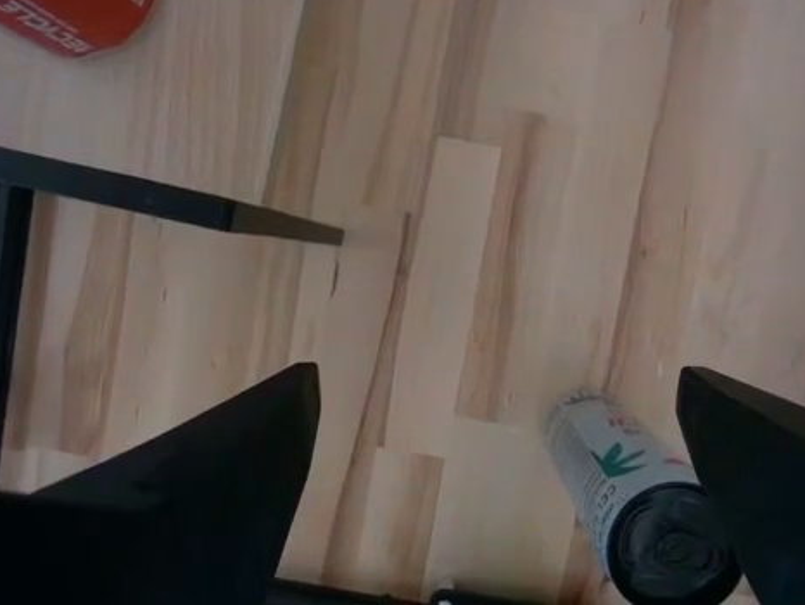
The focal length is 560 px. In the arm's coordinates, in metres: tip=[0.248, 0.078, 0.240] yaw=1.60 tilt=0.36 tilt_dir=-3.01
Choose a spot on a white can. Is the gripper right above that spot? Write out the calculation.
White can: at (641, 500)
Spot straight below the gripper: (496, 332)
Error right in the image ≈ 0.053 m
Error up in the image ≈ -0.057 m
Image right, in the arm's axes = (cos(yaw), sin(yaw)) = (cos(1.60), sin(1.60)) = (-0.029, 1.000)
Image up, in the arm's axes = (-sin(yaw), cos(yaw)) = (-1.000, -0.029)
Move = error right · image right + error up · image up = 0.053 · (-0.029, 1.000) + (-0.057) · (-1.000, -0.029) = (0.055, 0.055) m
Target = tip + move = (0.248, 0.078) + (0.055, 0.055) = (0.303, 0.133) m
Length of the move = √(0.055² + 0.055²) = 0.078 m
Lined up (within 0.02 m)? 0.078 ≥ 0.02, so no
